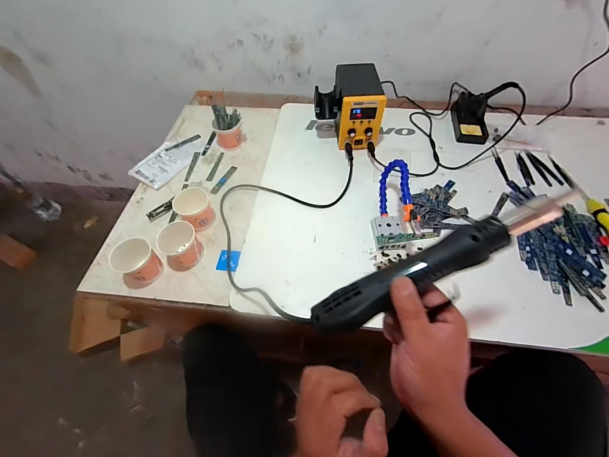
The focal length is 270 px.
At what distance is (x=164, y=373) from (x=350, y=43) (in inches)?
51.03

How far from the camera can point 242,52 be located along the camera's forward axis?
78.8 centimetres

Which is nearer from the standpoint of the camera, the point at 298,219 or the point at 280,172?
the point at 298,219

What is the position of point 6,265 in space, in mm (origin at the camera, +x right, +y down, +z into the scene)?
(-1343, 166, 1209)

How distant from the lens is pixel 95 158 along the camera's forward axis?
122.2 cm

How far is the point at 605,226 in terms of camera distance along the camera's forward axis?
525mm

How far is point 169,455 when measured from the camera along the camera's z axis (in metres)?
0.877

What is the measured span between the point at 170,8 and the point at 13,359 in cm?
145.3

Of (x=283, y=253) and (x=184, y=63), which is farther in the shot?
(x=184, y=63)

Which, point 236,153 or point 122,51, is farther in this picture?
point 122,51

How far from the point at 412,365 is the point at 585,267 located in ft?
1.606

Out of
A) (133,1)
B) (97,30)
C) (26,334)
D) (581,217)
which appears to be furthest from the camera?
(26,334)

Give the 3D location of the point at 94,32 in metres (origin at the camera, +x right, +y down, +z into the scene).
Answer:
(-0.633, -0.590, 0.807)

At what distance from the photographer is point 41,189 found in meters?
1.434

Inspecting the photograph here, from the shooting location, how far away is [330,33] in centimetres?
78.9

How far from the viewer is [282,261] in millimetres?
524

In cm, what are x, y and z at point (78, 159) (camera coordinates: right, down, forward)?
(-104.6, -31.9, 123.8)

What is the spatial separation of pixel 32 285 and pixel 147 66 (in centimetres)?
112.4

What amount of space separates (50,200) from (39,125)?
493mm

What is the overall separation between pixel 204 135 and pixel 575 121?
0.995 metres

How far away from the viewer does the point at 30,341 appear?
1.131 m

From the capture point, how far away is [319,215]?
577mm

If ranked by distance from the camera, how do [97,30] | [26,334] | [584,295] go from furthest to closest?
[26,334] → [97,30] → [584,295]
